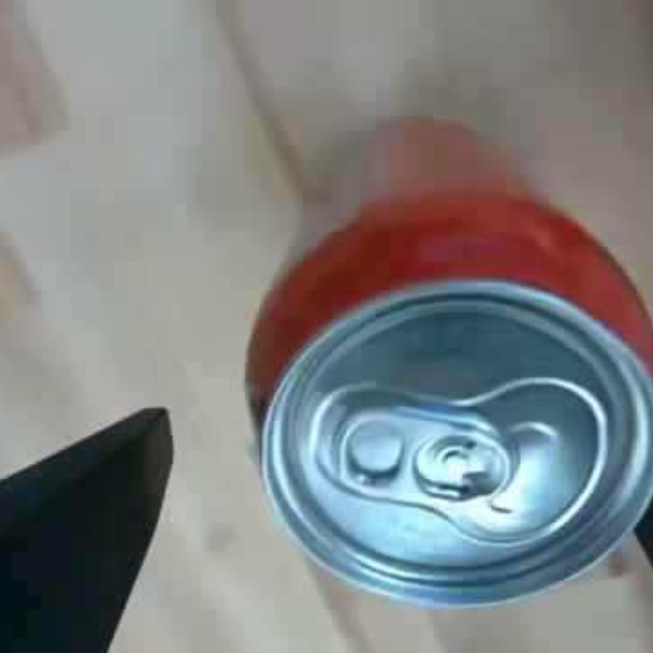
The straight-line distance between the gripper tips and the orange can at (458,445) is 3.2 cm.
